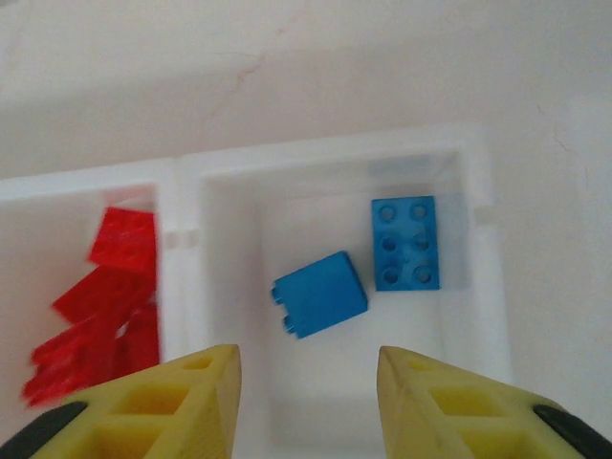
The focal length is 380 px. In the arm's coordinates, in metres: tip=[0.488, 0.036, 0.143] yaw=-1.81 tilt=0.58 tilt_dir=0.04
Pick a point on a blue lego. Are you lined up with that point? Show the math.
Blue lego: pixel (321, 295)
Going straight down, the gripper lands at: (341, 315)
Error right in the picture ≈ -0.009 m
Error up in the picture ≈ 0.009 m
Picture right, in the arm's axes = (cos(yaw), sin(yaw)) = (cos(-1.81), sin(-1.81)) = (-0.237, -0.972)
Picture up, in the arm's axes = (-sin(yaw), cos(yaw)) = (0.972, -0.237)
Move = error right × picture right + error up × picture up = -0.009 × (-0.237, -0.972) + 0.009 × (0.972, -0.237) = (0.011, 0.007) m
Goal = tip + move = (0.488, 0.036) + (0.011, 0.007) = (0.499, 0.043) m
Length of the move = √(0.011² + 0.007²) = 0.013 m
Lined up (within 0.02 m)? 0.013 < 0.02, so yes
